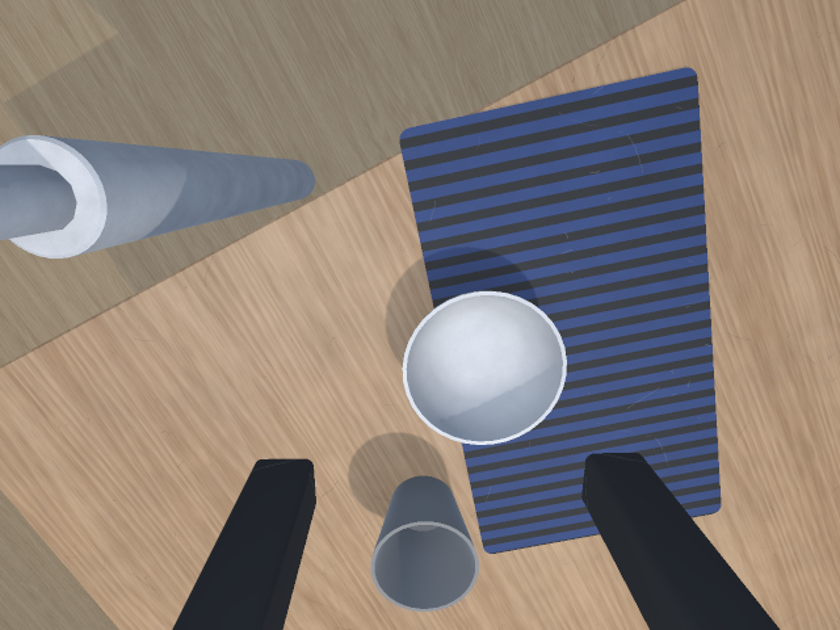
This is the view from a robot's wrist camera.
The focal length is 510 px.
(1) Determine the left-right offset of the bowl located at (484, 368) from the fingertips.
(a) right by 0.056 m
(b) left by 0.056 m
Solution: (a)
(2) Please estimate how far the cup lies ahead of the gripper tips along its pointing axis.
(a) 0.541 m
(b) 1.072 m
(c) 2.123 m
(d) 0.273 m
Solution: (d)
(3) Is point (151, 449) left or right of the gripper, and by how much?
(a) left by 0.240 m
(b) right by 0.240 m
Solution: (a)
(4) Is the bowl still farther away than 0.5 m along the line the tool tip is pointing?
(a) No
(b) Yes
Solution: (a)
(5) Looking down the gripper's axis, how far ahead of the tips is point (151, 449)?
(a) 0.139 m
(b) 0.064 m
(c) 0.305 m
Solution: (c)
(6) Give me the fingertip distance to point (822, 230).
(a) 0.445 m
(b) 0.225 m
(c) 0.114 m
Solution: (a)
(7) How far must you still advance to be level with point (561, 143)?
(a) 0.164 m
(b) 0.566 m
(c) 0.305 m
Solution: (c)
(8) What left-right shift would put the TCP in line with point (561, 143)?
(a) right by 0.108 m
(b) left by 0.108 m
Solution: (a)
